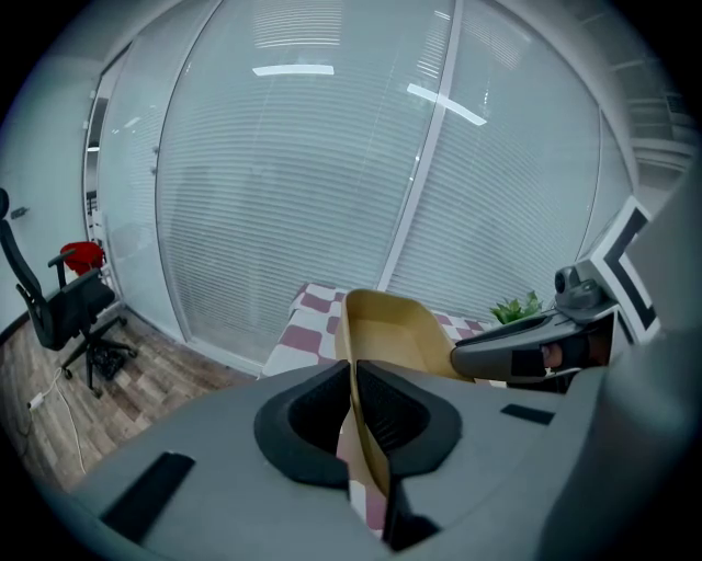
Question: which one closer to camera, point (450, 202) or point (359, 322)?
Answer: point (359, 322)

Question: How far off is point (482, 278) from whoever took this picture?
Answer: 0.576 meters

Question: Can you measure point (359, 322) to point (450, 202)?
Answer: 0.525 meters

